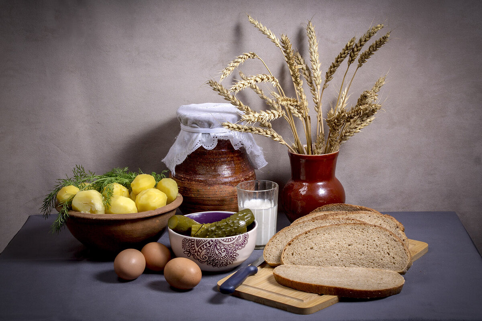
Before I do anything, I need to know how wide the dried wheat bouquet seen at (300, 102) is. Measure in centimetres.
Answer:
31 centimetres
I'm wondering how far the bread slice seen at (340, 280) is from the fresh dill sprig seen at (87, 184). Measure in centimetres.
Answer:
47 centimetres
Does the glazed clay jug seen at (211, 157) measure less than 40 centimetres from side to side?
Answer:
yep
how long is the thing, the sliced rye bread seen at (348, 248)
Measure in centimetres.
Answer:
20 centimetres
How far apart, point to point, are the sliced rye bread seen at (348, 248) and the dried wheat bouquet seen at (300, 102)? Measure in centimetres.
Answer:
28 centimetres
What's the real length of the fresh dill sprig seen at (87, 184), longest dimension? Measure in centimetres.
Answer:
24 centimetres
